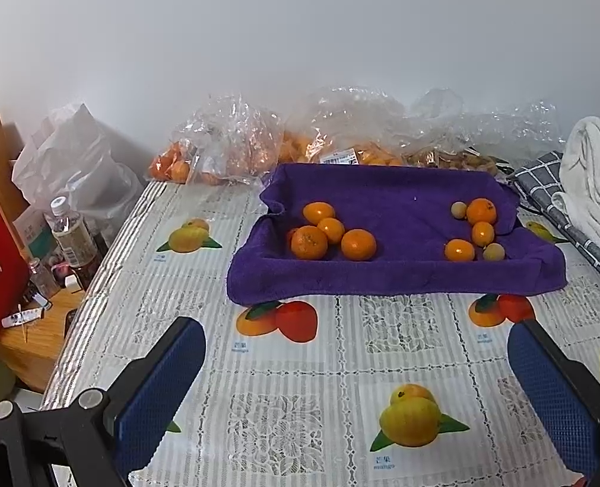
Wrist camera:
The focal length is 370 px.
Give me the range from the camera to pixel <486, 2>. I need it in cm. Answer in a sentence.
In camera coordinates, pixel <486, 2> has a depth of 45.3 cm.

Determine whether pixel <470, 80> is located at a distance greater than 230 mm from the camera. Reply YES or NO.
YES

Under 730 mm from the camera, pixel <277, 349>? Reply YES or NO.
YES

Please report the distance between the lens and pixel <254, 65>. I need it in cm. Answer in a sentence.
Measured from the camera, pixel <254, 65> is 56.9 cm away.

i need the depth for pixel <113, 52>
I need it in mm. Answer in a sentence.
Along the camera's viewing axis, pixel <113, 52> is 559 mm out.

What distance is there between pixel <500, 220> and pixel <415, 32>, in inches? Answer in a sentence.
The Euclidean distance from pixel <500, 220> to pixel <415, 32> measures 13.3 in.

